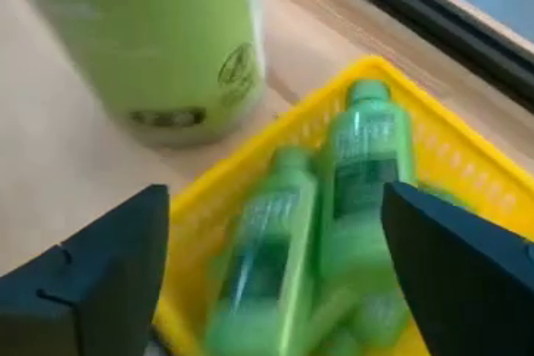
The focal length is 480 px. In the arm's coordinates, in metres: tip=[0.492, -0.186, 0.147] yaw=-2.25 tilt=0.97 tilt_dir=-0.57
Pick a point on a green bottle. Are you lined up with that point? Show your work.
Green bottle: at (256, 325)
Spot straight below the gripper: (300, 291)
Error right in the image ≈ -0.016 m
Error up in the image ≈ -0.012 m
Image right, in the arm's axes = (cos(yaw), sin(yaw)) = (cos(-2.25), sin(-2.25)) = (-0.628, -0.778)
Image up, in the arm's axes = (-sin(yaw), cos(yaw)) = (0.778, -0.628)
Move = error right * image right + error up * image up = -0.016 * (-0.628, -0.778) + (-0.012) * (0.778, -0.628) = (0.001, 0.020) m
Goal = tip + move = (0.492, -0.186) + (0.001, 0.020) = (0.493, -0.166) m
Distance to move = sqrt(0.001^2 + 0.020^2) = 0.02002 m
Lined up (within 0.02 m)? 0.02002 >= 0.02, so no
